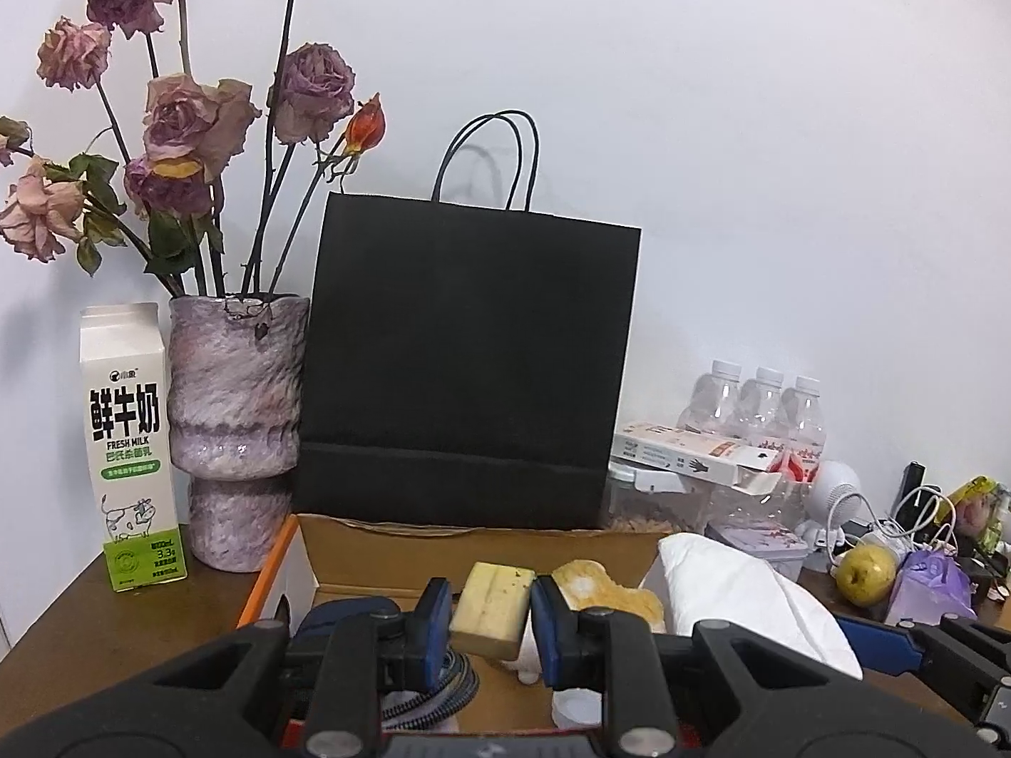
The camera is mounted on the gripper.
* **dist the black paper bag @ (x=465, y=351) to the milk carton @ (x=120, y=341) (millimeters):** 274
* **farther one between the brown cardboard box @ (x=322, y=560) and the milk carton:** brown cardboard box
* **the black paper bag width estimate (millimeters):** 250
